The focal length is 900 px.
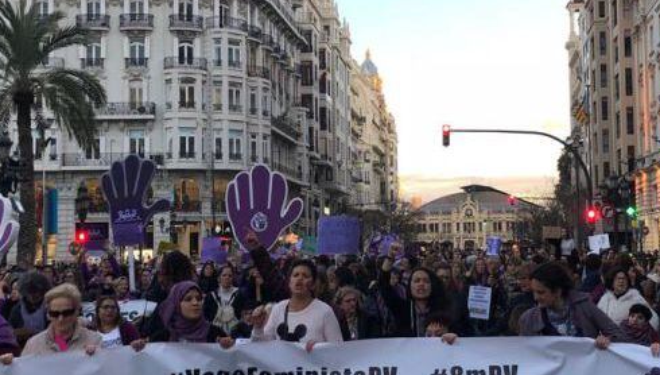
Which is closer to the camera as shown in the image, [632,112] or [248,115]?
[248,115]

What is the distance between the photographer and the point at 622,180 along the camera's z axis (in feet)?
102

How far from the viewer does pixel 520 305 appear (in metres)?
8.06

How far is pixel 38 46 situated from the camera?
30067mm

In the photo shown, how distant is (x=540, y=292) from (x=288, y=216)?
5.55 meters

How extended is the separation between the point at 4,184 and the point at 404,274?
12.6m

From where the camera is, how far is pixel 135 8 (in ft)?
199

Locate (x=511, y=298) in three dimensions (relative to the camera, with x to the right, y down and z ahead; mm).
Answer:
(2243, 1376, 10965)

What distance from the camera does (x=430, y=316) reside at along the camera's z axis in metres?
6.89

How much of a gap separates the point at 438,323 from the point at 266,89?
2296 inches

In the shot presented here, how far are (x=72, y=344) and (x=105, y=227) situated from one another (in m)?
55.7

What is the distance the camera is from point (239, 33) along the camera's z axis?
61.9 m

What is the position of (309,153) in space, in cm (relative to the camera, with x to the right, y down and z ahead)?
(-172, -287, 7612)

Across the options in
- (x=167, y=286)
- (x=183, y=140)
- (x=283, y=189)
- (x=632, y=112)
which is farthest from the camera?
(x=632, y=112)

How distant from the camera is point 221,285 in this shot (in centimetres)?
1067

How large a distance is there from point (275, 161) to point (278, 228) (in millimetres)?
55634

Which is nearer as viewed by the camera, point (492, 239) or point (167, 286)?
point (167, 286)

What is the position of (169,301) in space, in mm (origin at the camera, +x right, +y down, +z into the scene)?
(-1157, 823, 6565)

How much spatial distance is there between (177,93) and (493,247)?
3224cm

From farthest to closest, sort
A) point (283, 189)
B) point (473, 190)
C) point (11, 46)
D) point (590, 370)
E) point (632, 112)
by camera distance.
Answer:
point (632, 112), point (473, 190), point (11, 46), point (283, 189), point (590, 370)

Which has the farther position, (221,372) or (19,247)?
(19,247)

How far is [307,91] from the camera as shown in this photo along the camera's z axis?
79.0 meters

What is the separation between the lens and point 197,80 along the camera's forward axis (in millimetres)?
60058
